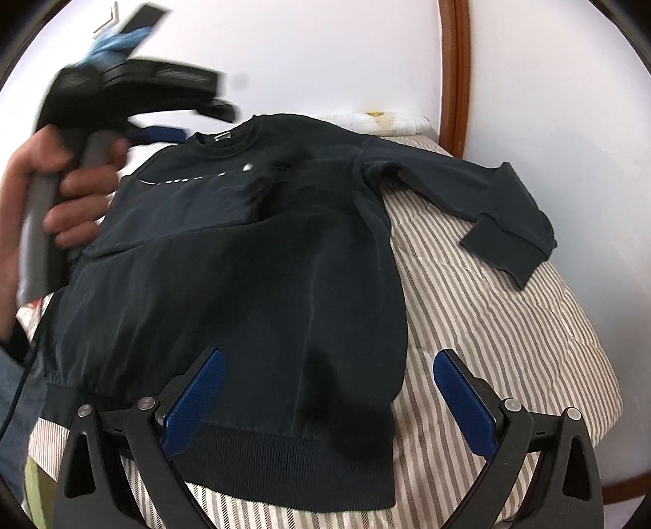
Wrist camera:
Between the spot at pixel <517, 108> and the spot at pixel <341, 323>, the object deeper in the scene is the spot at pixel <517, 108>.
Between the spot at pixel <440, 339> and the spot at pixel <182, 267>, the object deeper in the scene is the spot at pixel <182, 267>.
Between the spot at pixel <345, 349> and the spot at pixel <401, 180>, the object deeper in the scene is the spot at pixel <401, 180>.
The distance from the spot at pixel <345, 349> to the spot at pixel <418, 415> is 0.069 m.
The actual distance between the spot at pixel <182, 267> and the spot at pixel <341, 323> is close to 0.185 m.
